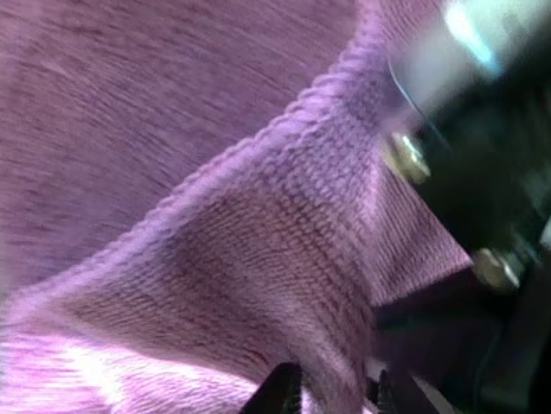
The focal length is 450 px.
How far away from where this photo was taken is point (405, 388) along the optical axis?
77 millimetres

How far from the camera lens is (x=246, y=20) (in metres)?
0.121

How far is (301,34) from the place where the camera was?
0.125 metres

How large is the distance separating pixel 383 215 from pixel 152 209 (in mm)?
70

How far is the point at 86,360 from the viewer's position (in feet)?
0.421

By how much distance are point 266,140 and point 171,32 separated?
0.035 metres

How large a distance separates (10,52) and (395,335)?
107mm

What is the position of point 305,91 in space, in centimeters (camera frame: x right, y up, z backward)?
(0.9, 3.2, -12.7)

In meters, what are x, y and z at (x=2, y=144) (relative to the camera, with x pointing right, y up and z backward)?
(-0.061, 0.014, -0.112)

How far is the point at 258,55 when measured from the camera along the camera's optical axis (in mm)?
123

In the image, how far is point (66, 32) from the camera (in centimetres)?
11.0

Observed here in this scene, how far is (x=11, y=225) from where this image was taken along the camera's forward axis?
116mm

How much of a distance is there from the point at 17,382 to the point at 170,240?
5.4 cm

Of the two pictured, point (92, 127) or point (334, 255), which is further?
point (334, 255)

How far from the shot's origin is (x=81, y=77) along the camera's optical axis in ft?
0.370

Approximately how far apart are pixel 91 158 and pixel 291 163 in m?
0.050

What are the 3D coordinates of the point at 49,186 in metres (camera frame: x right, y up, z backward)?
(-0.054, 0.005, -0.116)

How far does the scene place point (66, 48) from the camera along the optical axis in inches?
4.35

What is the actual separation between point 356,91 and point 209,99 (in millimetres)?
43

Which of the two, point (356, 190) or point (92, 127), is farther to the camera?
point (356, 190)

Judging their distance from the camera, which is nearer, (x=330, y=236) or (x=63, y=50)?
(x=63, y=50)
